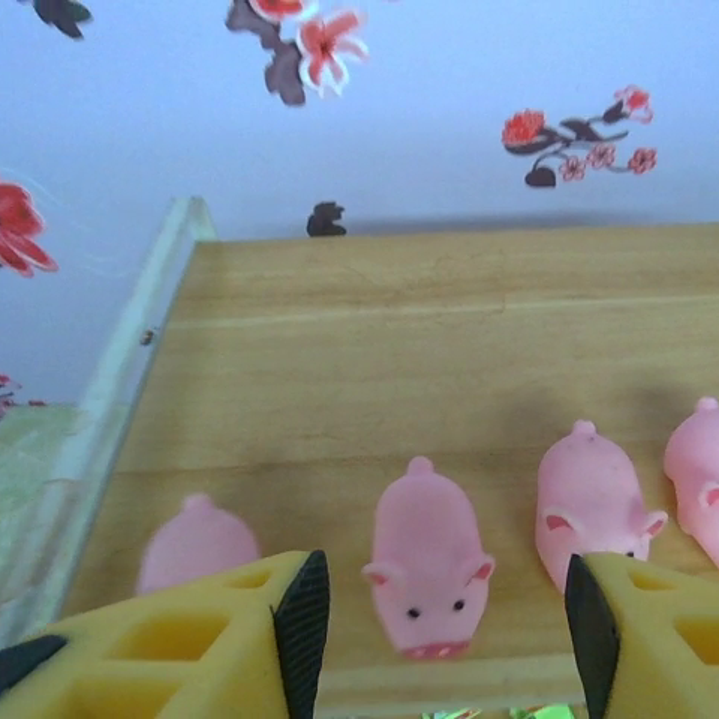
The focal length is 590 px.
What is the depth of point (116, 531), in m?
0.180
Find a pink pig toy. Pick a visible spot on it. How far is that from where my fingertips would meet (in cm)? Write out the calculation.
Where the fingertips would meet: pixel (448, 543), depth ≈ 9.5 cm
Pink pig toy: pixel (430, 569), depth ≈ 14.5 cm
Forward = object depth - fingertip depth = 14.5 - 9.5 = 5.0 cm
Right of the fingertips ≈ -0.4 cm
Down from the fingertips ≈ 2.2 cm
Total distance = √(forward² + right² + down²) = √(5.0² + (-0.4)² + 2.2²) = 5.5 cm
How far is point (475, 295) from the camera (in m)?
0.250
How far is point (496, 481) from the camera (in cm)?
19.1
